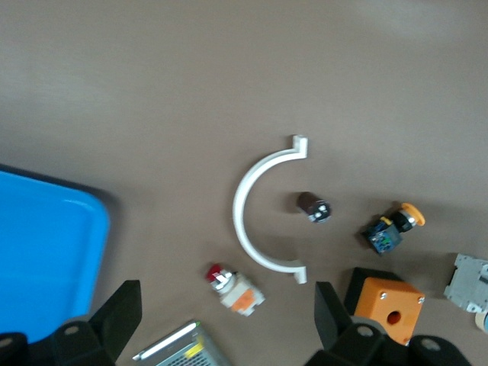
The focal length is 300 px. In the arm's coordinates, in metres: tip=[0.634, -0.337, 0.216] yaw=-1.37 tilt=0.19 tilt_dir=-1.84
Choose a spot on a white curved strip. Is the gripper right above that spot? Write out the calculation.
White curved strip: at (295, 267)
Spot straight below the gripper: (208, 205)
Gap right in the image ≈ 0.111 m
Gap up in the image ≈ -0.088 m
Image right, in the arm's axes = (cos(yaw), sin(yaw)) = (cos(-1.37), sin(-1.37)) = (0.199, -0.980)
Image up, in the arm's axes = (-sin(yaw), cos(yaw)) = (0.980, 0.199)
Move = gap right × image right + gap up × image up = 0.111 × (0.199, -0.980) + (-0.088) × (0.980, 0.199) = (-0.064, -0.126) m
New position = tip + move = (0.634, -0.337) + (-0.064, -0.126) = (0.570, -0.463) m
Distance to move = √((-0.064)² + (-0.126)²) = 0.141 m
Lined up (within 0.02 m)? 0.141 ≥ 0.02, so no
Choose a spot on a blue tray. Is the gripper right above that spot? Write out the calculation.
Blue tray: at (53, 225)
Spot straight below the gripper: (208, 205)
Gap right in the image ≈ -0.188 m
Gap up in the image ≈ -0.013 m
Image right, in the arm's axes = (cos(yaw), sin(yaw)) = (cos(-1.37), sin(-1.37)) = (0.199, -0.980)
Image up, in the arm's axes = (-sin(yaw), cos(yaw)) = (0.980, 0.199)
Move = gap right × image right + gap up × image up = -0.188 × (0.199, -0.980) + (-0.013) × (0.980, 0.199) = (-0.050, 0.182) m
New position = tip + move = (0.634, -0.337) + (-0.050, 0.182) = (0.584, -0.155) m
Distance to move = √((-0.050)² + 0.182²) = 0.189 m
Lined up (within 0.02 m)? 0.189 ≥ 0.02, so no
